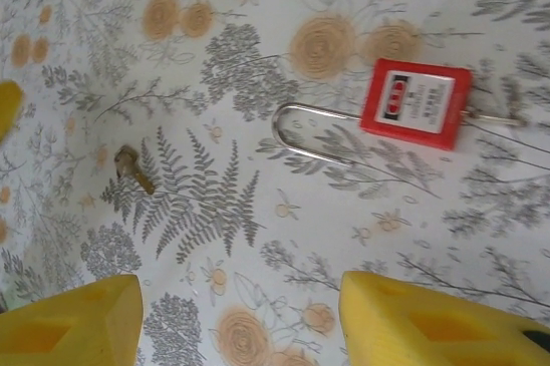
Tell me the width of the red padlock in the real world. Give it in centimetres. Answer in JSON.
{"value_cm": 4.6}

